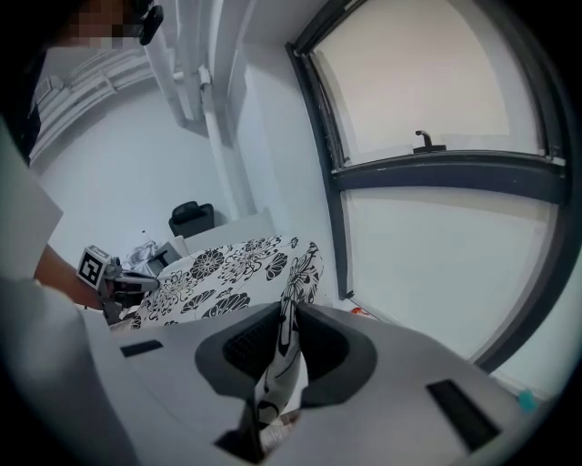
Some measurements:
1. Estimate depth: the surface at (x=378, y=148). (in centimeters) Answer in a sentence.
The distance between the lens and the surface at (x=378, y=148) is 44.1 centimeters.
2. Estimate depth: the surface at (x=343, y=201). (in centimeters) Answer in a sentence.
The distance between the lens and the surface at (x=343, y=201) is 69.9 centimeters.
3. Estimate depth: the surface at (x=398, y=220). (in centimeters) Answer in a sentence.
The distance between the lens and the surface at (x=398, y=220) is 48.2 centimeters.
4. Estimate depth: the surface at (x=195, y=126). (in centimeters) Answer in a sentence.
The distance between the lens and the surface at (x=195, y=126) is 119.5 centimeters.
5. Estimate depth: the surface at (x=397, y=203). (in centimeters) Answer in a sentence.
The distance between the lens and the surface at (x=397, y=203) is 46.4 centimeters.
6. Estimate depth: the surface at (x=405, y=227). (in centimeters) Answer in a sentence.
The distance between the lens and the surface at (x=405, y=227) is 46.4 centimeters.
